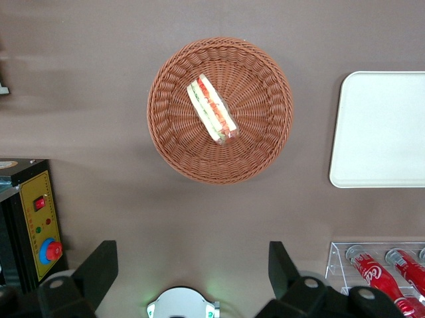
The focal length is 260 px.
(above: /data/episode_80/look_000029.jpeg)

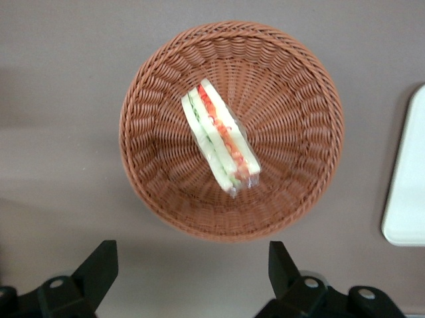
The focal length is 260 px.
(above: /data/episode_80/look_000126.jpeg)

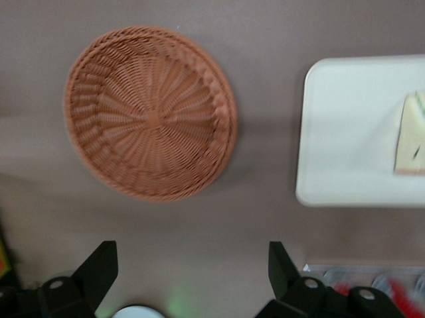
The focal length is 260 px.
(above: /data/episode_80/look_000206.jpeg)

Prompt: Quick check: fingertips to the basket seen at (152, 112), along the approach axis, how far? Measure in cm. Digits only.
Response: 32.4

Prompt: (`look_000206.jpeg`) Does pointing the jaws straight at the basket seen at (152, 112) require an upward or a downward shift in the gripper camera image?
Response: up

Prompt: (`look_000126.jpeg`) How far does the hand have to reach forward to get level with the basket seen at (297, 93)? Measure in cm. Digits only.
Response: 21.3

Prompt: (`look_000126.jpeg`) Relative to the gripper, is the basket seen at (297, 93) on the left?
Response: no

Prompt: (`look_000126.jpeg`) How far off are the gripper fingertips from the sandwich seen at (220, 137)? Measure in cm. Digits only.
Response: 15.1

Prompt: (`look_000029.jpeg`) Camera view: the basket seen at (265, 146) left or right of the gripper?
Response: right

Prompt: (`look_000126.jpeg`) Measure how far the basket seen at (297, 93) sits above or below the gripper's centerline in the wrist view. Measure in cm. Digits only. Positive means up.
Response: 11.5

